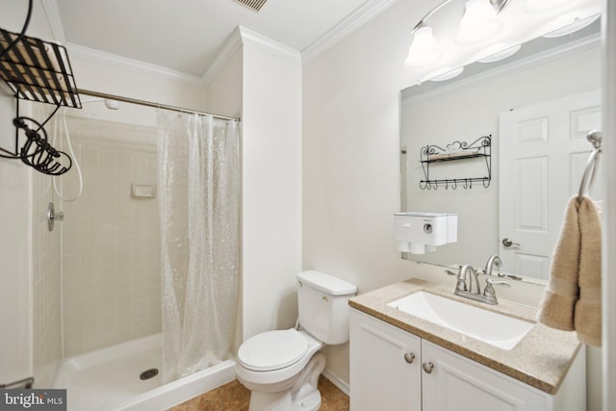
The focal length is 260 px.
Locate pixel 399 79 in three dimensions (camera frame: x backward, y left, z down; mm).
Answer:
(-1420, -509, -698)

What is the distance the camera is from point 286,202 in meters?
2.04

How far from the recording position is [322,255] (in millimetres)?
1921

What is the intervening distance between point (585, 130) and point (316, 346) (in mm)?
1599

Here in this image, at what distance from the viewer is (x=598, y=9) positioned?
2.79 ft

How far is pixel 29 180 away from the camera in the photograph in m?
1.10

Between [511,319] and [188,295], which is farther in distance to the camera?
[188,295]

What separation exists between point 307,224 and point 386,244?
74cm

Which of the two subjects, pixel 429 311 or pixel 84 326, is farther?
pixel 84 326

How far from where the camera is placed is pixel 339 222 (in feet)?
5.86

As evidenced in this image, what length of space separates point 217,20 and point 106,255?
2.01m

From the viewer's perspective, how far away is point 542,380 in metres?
0.63

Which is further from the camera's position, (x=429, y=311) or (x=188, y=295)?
(x=188, y=295)

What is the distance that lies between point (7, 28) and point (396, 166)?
1.65 m

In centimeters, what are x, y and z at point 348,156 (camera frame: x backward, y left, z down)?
(-171, -27, -33)

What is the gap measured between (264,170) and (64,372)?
6.67 ft

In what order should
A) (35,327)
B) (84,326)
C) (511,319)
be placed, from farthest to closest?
(84,326) > (35,327) > (511,319)

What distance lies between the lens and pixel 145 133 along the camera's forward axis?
7.53ft

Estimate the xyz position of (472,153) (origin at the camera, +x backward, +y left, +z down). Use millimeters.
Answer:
(-1174, -751, -238)

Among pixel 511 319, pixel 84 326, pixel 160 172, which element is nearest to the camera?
pixel 511 319

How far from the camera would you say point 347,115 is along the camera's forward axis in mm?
1710

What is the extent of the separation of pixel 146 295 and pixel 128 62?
2034 millimetres

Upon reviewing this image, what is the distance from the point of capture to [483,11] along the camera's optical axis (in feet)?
3.39
